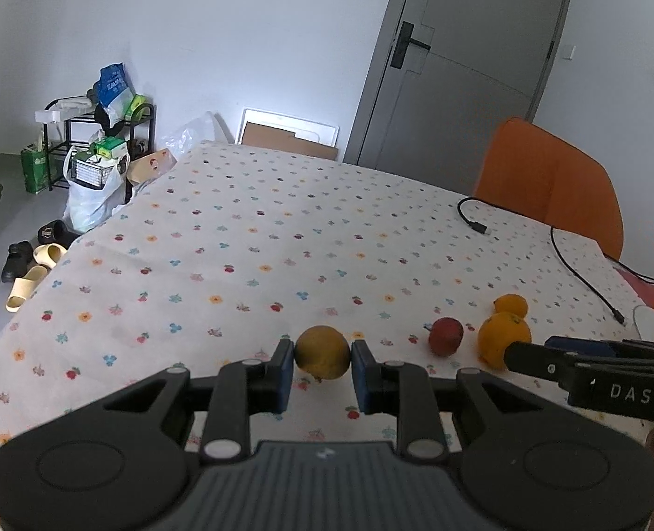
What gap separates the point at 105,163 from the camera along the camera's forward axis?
1208 mm

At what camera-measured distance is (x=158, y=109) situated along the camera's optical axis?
148.4cm

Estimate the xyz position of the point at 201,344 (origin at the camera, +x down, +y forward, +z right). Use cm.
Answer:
(4.2, 17.4, -6.7)

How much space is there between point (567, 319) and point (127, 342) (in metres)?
0.37

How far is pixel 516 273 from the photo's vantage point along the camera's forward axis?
33.1 centimetres

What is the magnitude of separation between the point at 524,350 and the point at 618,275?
0.47 metres

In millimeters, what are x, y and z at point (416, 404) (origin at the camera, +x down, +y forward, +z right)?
(34, 78, 22)

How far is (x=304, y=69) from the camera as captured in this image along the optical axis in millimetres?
1411

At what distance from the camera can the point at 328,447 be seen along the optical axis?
0.197 ft

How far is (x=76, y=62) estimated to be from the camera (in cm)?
126.8

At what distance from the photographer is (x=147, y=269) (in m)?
0.21

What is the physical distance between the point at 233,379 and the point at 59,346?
0.13 metres

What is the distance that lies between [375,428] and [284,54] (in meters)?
1.61

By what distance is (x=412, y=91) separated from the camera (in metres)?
1.44

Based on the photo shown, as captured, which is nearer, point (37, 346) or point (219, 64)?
point (37, 346)

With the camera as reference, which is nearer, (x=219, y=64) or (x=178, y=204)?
(x=178, y=204)

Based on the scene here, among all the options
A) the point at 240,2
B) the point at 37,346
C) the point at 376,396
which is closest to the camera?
the point at 376,396

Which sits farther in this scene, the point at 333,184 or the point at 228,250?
the point at 333,184

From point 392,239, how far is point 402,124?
4.624ft

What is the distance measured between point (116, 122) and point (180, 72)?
1.292 feet

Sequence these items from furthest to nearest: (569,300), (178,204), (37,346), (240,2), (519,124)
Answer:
1. (240,2)
2. (519,124)
3. (569,300)
4. (178,204)
5. (37,346)

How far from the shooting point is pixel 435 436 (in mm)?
63

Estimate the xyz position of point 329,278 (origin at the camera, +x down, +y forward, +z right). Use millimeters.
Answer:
(9, 248, 2)
